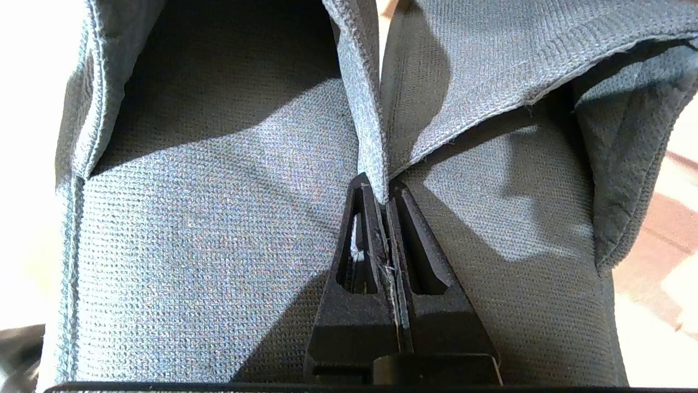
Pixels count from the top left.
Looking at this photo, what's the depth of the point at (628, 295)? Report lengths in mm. 345 millimeters.
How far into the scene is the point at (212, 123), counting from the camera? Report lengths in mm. 143 millimeters.
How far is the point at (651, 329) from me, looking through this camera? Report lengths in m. 0.339 meters.
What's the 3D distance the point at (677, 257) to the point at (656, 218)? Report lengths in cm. 4.1 centimeters.
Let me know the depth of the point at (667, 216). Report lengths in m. 0.331 meters.
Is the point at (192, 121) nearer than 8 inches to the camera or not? Yes.
